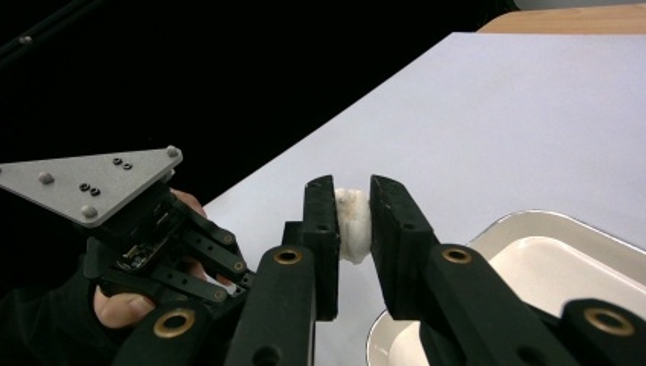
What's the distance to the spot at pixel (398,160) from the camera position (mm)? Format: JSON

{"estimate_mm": 353}

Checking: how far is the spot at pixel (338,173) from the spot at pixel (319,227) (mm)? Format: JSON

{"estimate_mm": 316}

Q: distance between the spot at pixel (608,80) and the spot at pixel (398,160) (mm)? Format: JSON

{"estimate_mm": 194}

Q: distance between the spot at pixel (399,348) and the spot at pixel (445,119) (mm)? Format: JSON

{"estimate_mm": 251}

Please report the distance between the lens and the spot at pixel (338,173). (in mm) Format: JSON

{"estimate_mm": 392}

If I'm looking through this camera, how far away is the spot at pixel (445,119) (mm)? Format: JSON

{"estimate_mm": 366}

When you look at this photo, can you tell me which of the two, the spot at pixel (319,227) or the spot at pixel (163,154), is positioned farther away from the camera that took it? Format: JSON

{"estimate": "spot at pixel (163,154)"}

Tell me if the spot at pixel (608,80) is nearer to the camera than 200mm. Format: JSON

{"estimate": false}

